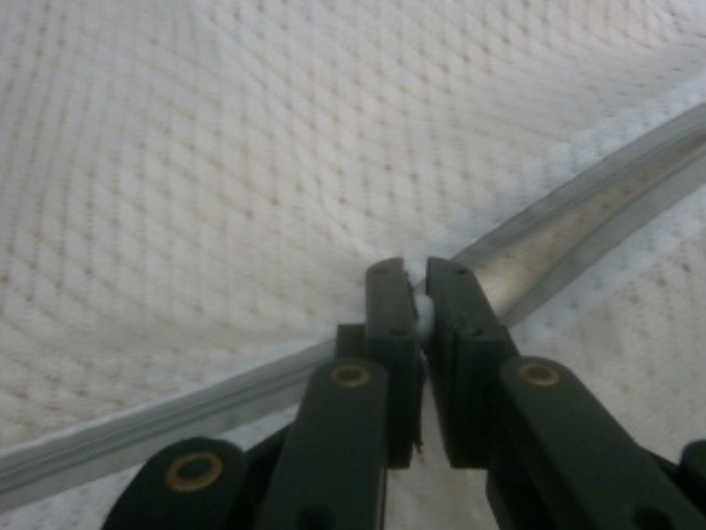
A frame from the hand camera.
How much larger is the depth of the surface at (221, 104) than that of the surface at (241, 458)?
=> Around 8.2 cm, I think.
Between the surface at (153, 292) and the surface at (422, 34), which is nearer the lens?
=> The nearer one is the surface at (153, 292).
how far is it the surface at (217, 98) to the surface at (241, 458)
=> The distance is about 11.3 cm.
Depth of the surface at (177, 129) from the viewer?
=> Somewhere near 14.0 cm.
